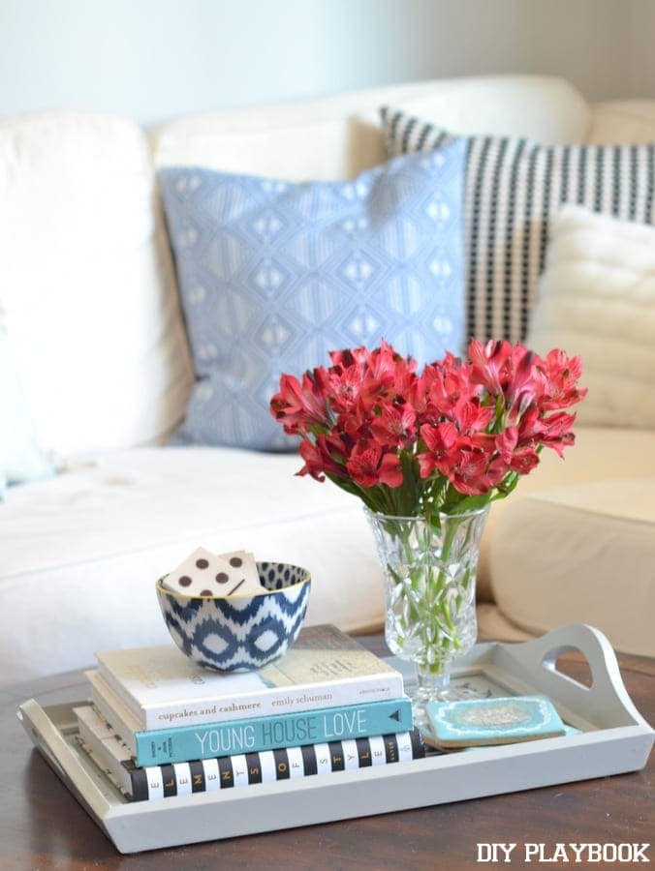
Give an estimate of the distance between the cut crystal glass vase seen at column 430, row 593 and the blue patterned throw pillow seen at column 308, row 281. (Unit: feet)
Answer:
4.1 feet
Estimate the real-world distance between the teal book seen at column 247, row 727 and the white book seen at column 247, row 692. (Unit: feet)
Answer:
0.1 feet
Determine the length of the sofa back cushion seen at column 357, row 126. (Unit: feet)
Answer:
2.4 feet
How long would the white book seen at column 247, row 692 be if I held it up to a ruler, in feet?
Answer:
0.8 feet
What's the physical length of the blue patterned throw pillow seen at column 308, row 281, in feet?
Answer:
1.5 feet
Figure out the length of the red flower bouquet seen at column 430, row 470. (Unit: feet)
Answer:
1.0 feet
